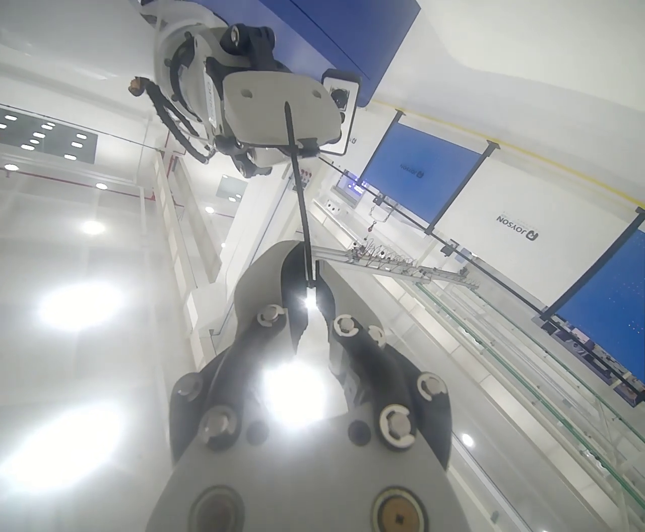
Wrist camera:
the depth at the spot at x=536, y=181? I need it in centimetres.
225.9 centimetres
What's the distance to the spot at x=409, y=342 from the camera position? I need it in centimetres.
560.8 centimetres
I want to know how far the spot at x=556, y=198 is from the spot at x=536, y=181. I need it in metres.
0.256 metres
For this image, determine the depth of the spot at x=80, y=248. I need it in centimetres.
520.8 centimetres
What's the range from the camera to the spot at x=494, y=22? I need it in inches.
12.1 inches
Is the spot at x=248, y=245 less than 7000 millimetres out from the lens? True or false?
true
